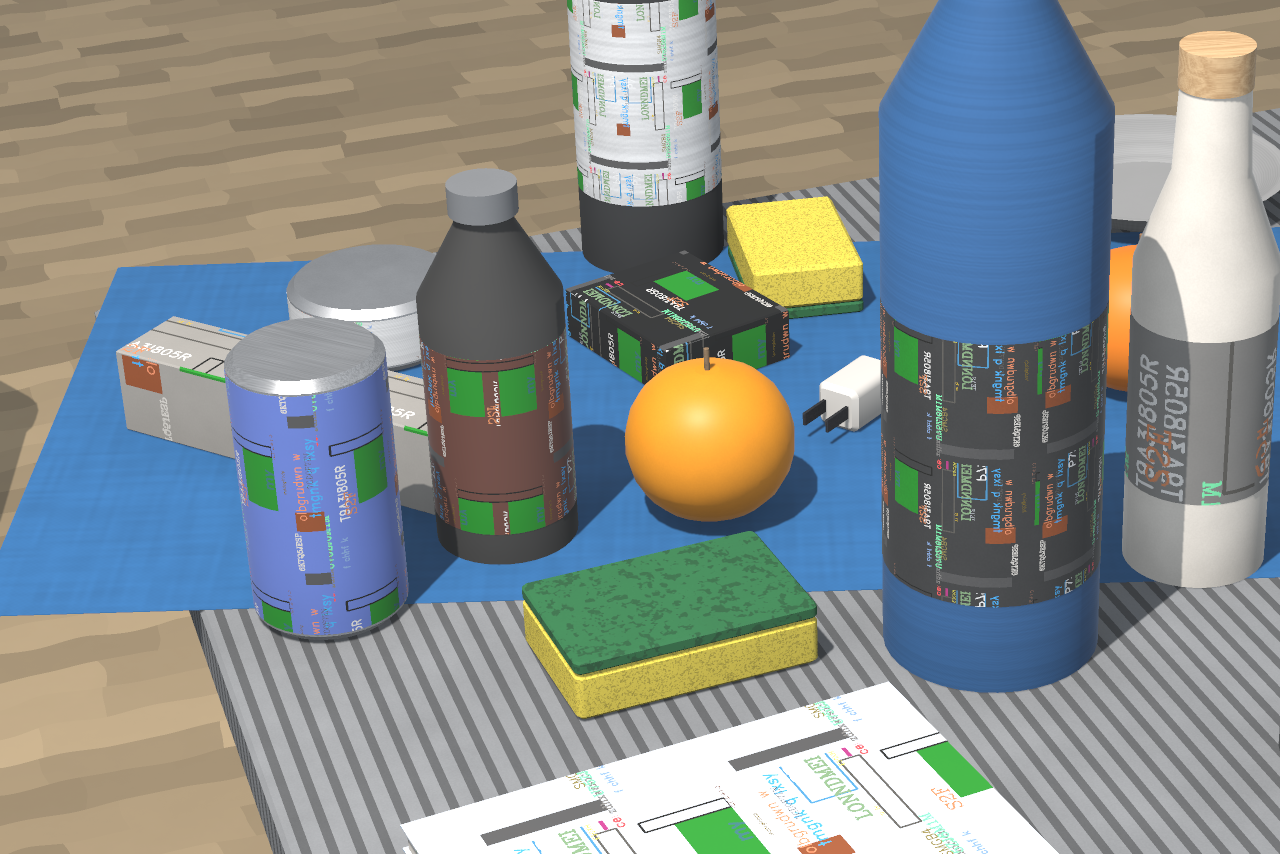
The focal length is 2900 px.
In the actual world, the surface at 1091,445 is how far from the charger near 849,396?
It comes to 235 millimetres.

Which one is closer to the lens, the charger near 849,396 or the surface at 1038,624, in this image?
Should be the surface at 1038,624.

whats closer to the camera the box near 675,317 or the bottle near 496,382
Pretty sure it's the bottle.

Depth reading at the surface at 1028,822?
I'd say 1082 millimetres.

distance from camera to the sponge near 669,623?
1164 millimetres or so.

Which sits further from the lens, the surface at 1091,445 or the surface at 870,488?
The surface at 870,488 is deeper.

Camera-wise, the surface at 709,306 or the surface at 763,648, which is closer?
The surface at 763,648, by the look of it.

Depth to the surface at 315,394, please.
The depth is 1159 millimetres.

